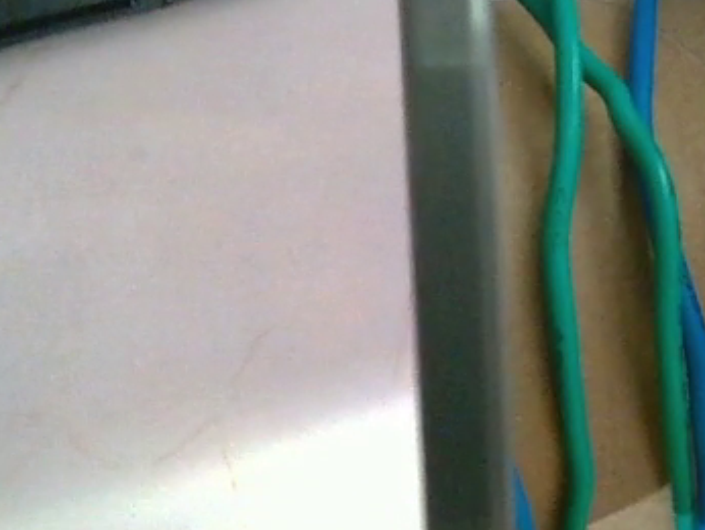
Question: From this vantage point, how far off is the spot at pixel (155, 376)? Reply in plain English.
Answer: Estimated at 0.402 m.

Question: What's the range from the camera to the spot at pixel (237, 441)? Reply in plain English.
Answer: Around 0.426 m.

Question: Check the photo: how much farther is the spot at pixel (398, 151) than the spot at pixel (190, 280)? Reply in plain English.
Answer: Depth difference is 0.112 m.

Question: Guess how far the spot at pixel (88, 425) is from the lens. Reply in plain English.
Answer: Depth: 0.378 m.

